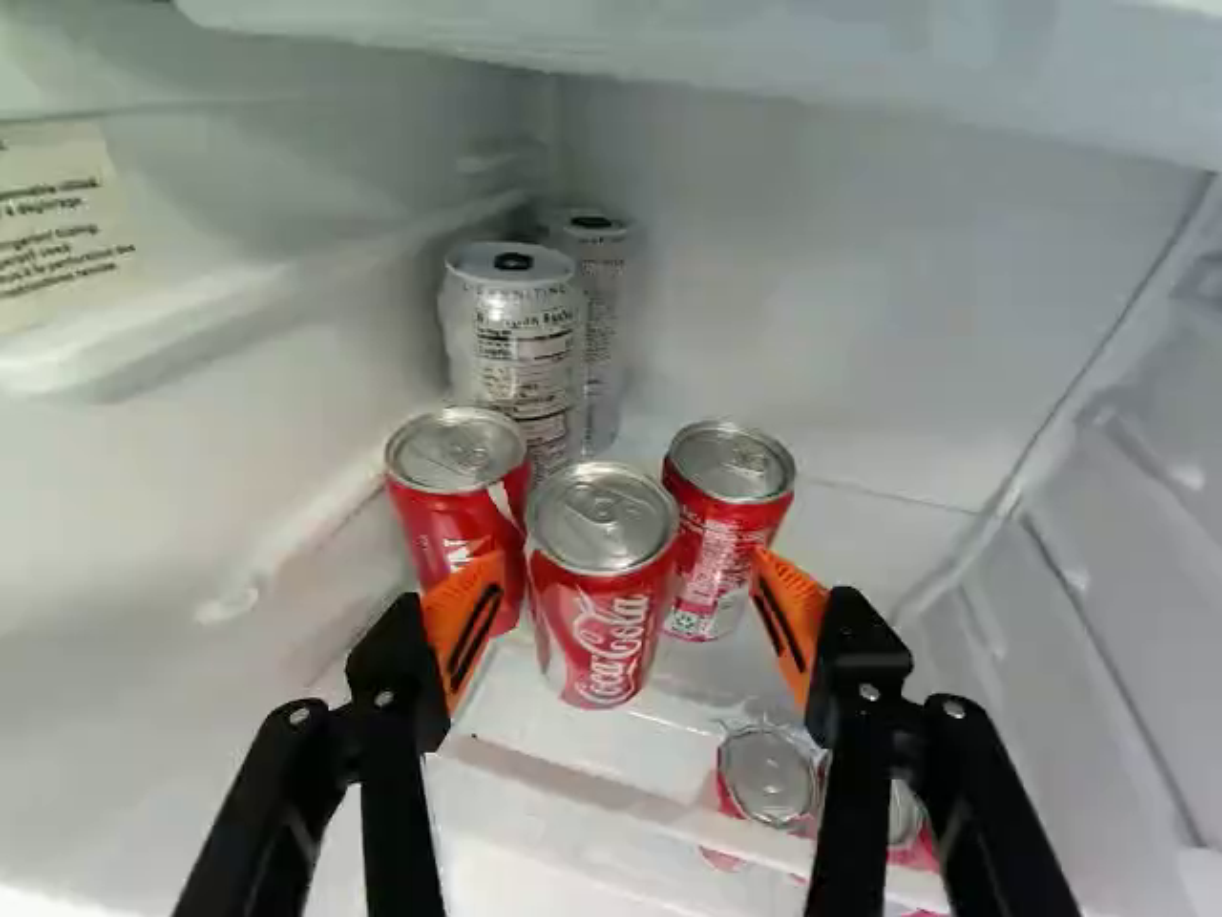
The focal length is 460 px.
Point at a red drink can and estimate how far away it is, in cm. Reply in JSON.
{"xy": [600, 516], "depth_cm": 15.9}
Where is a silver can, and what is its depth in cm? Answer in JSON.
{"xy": [510, 306], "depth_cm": 19.1}
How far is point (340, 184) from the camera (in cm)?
15.3
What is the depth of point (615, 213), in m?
0.292
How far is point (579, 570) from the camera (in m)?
0.144
